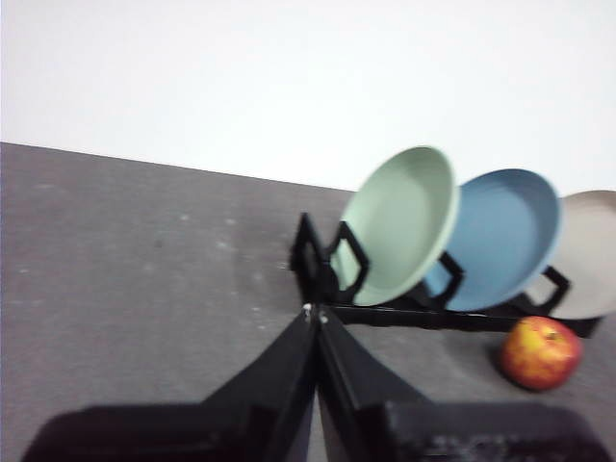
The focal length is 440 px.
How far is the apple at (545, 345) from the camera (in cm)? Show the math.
True size ≈ 7.7 cm
Opposite edges: (520, 384), (560, 322)
Size in the image = √((560 − 520)² + (384 − 322)²) = 74 px
Depth = focal length × true size ÷ size in the image = 440 × 7.7 ÷ 74 = 45.8 cm
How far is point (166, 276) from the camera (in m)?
0.486
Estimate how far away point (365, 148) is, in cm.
84.8
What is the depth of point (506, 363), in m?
0.463
